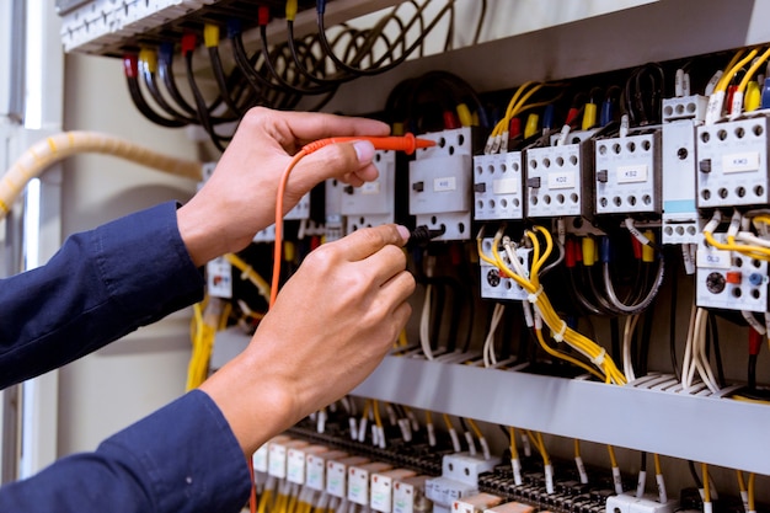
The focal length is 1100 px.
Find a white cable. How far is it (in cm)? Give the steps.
Location: (688, 353)
Edge pixels: (685, 391), (693, 305)
Span in the image = √((693 − 685)² + (391 − 305)²) = 86 px
Real span ≈ 6.5 cm
Distance from the camera = focal length × real span / span in the image = 1100 × 6.5 / 86 = 83.1 cm
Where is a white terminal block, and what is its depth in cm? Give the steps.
Location: (680, 169)
Edge pixels: (679, 242), (683, 97)
Span in the image = √((683 − 679)² + (242 − 97)²) = 145 px
Real span ≈ 10.1 cm
Distance from the camera = focal length × real span / span in the image = 1100 × 10.1 / 145 = 76.6 cm
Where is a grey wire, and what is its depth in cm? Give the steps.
Location: (642, 302)
Edge pixels: (607, 295), (659, 287)
Span in the image = √((659 − 607)² + (295 − 287)²) = 53 px
Real span ≈ 4.0 cm
Distance from the camera = focal length × real span / span in the image = 1100 × 4.0 / 53 = 83.0 cm
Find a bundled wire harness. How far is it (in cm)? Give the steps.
Location: (545, 303)
Edge pixels: (497, 231), (616, 384)
Span in the image = √((616 − 497)² + (384 − 231)²) = 194 px
Real span ≈ 14.7 cm
Distance from the camera = focal length × real span / span in the image = 1100 × 14.7 / 194 = 83.4 cm
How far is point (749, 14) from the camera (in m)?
0.77
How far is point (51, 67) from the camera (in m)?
1.16
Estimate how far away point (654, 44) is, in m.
0.83
